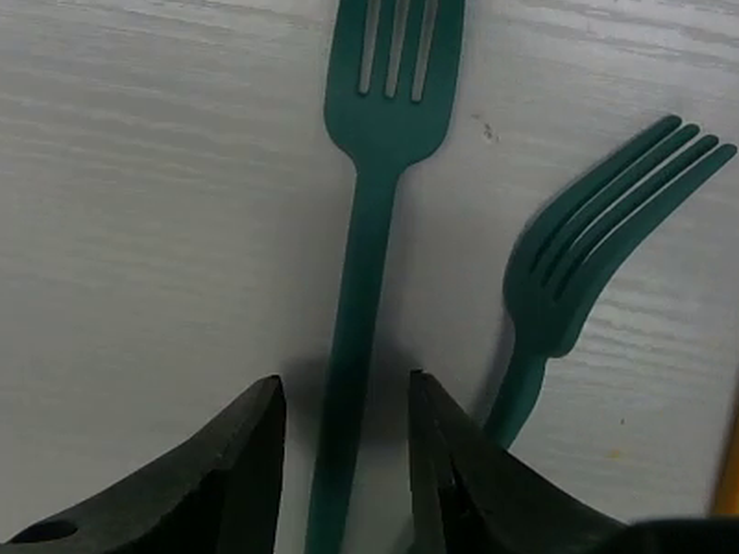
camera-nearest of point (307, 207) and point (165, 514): point (165, 514)
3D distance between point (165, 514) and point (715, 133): 11.6 cm
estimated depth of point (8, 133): 14.0 cm
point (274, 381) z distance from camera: 13.7 cm
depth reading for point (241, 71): 13.4 cm
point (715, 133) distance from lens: 13.5 cm
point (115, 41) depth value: 13.3 cm
